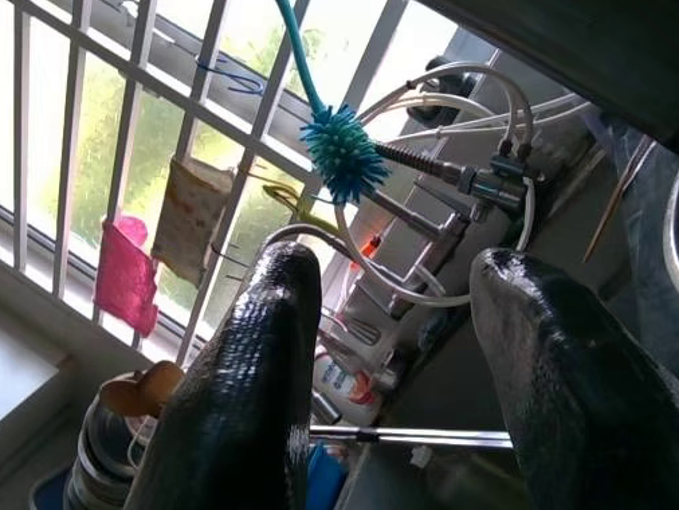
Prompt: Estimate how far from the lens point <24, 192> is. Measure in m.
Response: 1.040 metres

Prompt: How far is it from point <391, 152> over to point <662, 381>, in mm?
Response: 418 millimetres

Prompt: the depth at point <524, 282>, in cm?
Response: 8.0 centimetres

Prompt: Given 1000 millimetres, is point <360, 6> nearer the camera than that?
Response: yes

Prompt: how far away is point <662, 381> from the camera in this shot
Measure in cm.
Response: 6.0 centimetres

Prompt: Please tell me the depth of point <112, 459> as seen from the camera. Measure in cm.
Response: 95.2 centimetres

